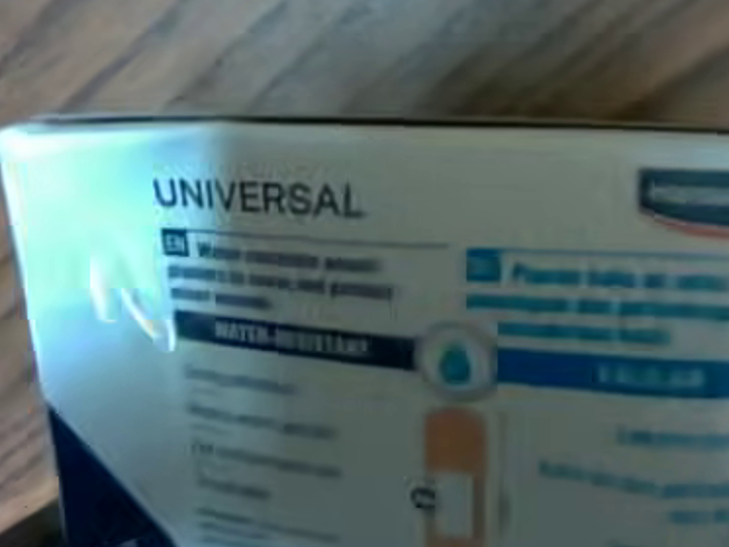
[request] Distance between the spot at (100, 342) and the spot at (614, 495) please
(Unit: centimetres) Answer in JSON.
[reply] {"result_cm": 5.5}
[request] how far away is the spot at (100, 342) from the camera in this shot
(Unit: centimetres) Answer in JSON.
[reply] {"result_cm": 7.0}
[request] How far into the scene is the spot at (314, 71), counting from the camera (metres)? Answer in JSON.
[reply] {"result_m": 0.096}
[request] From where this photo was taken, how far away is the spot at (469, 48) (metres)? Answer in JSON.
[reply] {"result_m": 0.092}
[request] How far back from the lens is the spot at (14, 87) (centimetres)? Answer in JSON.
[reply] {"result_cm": 10.4}
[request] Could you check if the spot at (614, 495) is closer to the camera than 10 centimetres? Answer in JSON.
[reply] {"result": true}
